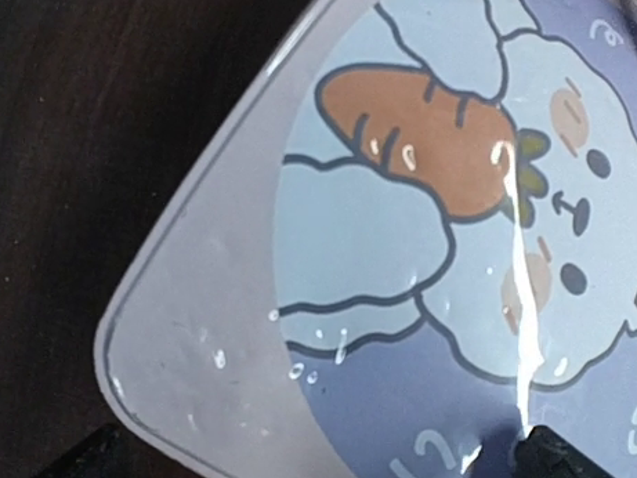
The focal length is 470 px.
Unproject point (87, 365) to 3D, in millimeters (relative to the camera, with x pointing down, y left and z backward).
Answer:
(48, 86, -156)

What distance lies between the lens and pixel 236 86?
0.17 m

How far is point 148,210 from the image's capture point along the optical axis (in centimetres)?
16.2

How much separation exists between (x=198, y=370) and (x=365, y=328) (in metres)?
0.03

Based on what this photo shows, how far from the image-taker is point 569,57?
106 mm

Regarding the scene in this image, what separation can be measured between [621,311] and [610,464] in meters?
0.04

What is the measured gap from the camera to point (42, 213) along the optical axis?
0.515 ft

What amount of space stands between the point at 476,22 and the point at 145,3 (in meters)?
0.14

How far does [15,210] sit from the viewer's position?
15.6 cm

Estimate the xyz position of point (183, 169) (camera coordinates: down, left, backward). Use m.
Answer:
(-0.025, 0.050, -0.164)

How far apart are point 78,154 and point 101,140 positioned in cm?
1.1

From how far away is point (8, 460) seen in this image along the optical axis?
14.9cm

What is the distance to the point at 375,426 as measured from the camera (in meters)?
0.09

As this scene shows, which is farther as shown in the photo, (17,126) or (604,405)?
(17,126)

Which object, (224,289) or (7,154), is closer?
(224,289)

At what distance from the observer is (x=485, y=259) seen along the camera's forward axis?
0.10 meters

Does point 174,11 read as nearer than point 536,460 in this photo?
No

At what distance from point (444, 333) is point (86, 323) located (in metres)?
0.13

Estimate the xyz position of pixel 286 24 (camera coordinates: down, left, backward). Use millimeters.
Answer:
(-85, 13, -172)

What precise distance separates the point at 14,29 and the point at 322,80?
0.16 m

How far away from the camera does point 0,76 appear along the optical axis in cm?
15.7
